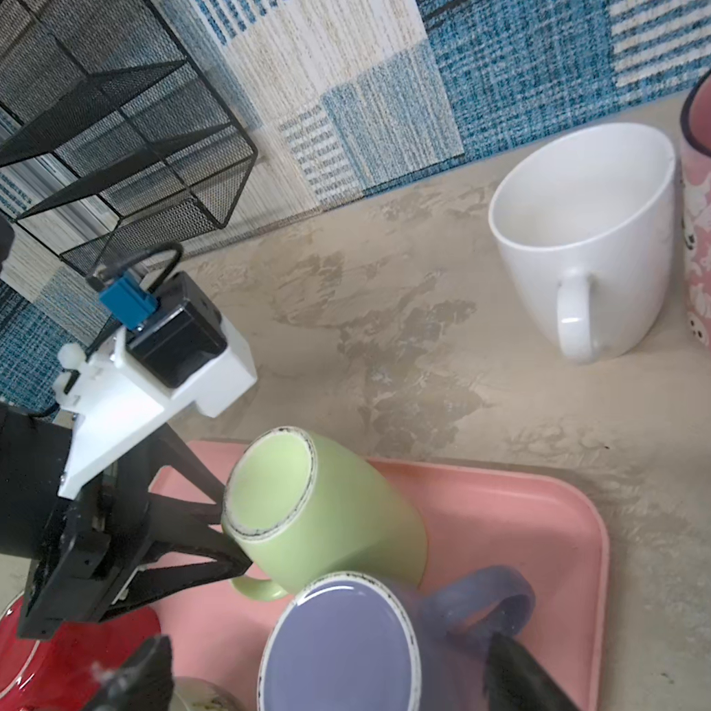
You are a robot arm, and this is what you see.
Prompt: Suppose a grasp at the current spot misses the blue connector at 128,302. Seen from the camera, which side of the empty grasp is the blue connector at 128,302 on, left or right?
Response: left

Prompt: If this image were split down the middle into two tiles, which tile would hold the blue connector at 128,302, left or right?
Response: left

